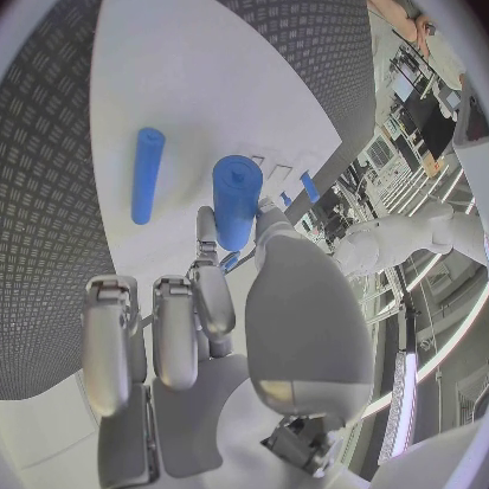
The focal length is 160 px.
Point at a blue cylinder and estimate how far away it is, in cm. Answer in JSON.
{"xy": [149, 141], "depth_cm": 6.3}
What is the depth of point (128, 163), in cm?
7.5
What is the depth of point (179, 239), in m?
0.18
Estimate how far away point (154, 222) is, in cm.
12.8
